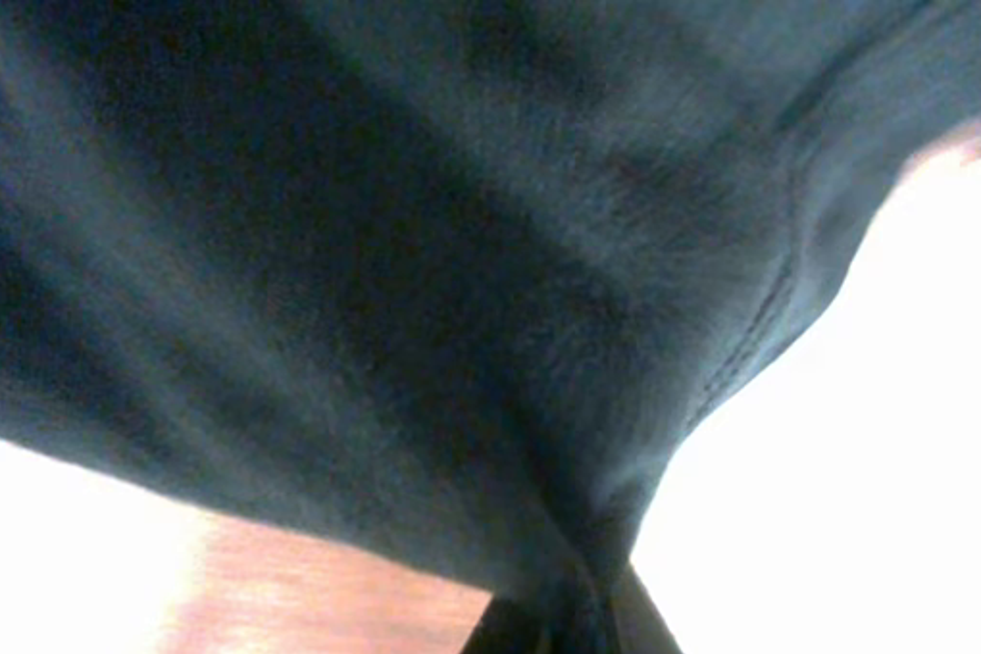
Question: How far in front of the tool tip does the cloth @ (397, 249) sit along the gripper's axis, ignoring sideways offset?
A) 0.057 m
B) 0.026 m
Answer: A

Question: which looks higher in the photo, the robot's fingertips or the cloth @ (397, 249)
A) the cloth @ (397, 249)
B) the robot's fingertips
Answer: A

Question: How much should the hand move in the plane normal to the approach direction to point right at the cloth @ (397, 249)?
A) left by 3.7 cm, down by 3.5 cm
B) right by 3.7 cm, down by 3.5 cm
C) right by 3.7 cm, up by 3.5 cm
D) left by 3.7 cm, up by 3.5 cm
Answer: D

